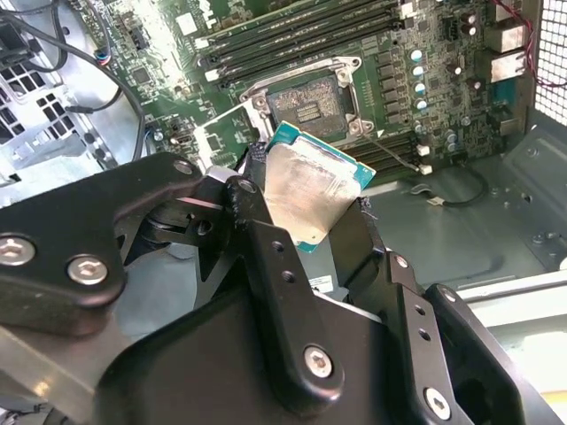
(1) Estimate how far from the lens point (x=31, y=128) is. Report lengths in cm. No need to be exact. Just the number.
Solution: 27
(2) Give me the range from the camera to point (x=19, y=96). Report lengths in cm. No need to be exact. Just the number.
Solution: 27
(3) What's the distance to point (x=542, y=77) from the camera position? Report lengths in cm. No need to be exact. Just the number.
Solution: 24
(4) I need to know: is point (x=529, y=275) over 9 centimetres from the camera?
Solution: yes
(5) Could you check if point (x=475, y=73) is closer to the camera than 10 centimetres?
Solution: no
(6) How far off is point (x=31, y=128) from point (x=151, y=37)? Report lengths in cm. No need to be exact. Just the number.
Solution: 12
